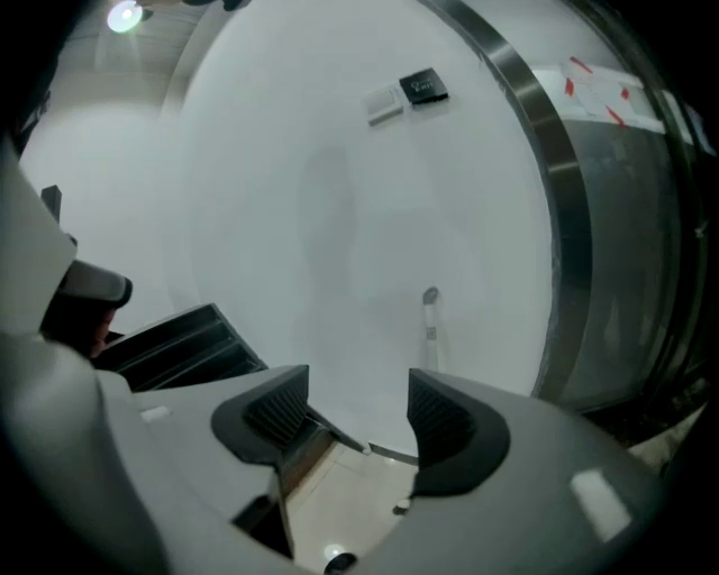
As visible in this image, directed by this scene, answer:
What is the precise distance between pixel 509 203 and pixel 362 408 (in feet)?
2.67

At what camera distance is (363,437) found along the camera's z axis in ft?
2.37

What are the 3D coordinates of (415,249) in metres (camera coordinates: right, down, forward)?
(0.121, -0.081, 0.358)

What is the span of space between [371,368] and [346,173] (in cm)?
57.9

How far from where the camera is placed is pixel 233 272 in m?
0.81

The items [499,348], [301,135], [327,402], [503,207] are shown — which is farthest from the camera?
[327,402]

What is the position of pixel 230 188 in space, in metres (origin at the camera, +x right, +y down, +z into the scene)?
(-0.619, -0.474, 0.634)

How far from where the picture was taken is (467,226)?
29.1 cm

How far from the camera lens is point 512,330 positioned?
293 mm

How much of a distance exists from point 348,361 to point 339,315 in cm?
18.1

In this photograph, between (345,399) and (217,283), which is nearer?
(345,399)

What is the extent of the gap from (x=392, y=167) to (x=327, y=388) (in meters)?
0.83

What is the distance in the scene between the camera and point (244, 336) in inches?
39.12

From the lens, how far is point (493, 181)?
0.24 m

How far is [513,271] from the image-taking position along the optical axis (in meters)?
0.27

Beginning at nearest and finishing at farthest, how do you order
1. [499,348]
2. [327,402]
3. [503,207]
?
[503,207]
[499,348]
[327,402]

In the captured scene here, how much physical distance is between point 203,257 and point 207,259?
0.301ft

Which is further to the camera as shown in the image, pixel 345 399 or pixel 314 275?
pixel 345 399

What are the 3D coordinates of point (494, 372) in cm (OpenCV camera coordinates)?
(33.7, 21.4, 33.1)

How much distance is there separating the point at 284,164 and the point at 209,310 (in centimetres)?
136.7

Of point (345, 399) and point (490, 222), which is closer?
point (490, 222)

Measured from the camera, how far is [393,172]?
326 mm

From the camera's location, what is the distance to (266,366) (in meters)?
0.95
